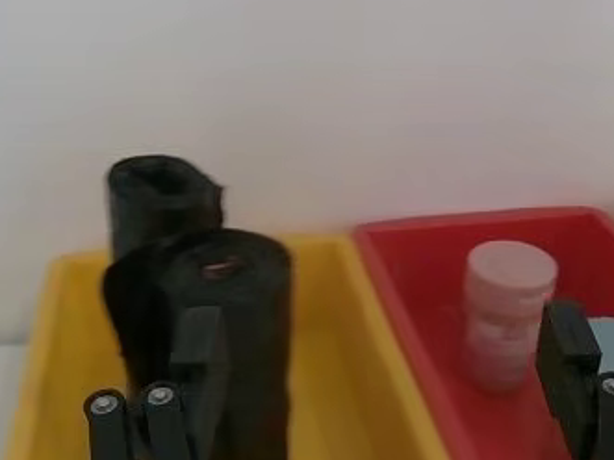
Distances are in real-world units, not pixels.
The distance of the point at column 527, row 60 from the point at column 381, row 258 is about 6.0 inches.
The scene depth at the point at column 459, row 303 is 20.2 inches.
Of the two, the point at column 581, row 416 and the point at column 544, row 154, the farther is the point at column 544, row 154.
Along the camera's viewing axis, the point at column 520, row 408 is 17.4 inches out.
The point at column 527, row 60 appears at a camera distance of 17.6 inches.
Along the camera's viewing axis, the point at column 390, row 88 is 17.1 inches out.
